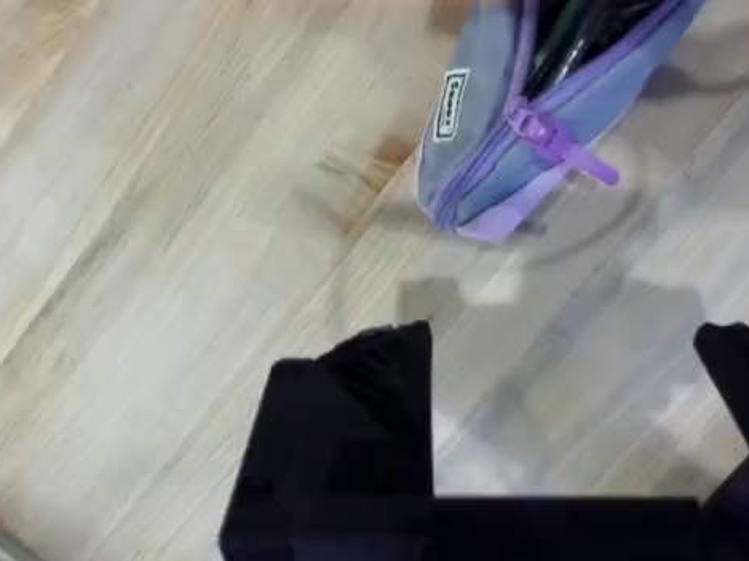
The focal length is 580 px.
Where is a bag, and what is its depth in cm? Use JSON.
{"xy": [510, 133], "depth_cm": 28.0}
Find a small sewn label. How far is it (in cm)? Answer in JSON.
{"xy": [449, 106], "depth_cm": 32.1}
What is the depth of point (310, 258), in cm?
38.9
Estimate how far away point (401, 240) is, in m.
0.382
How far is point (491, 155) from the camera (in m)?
0.293
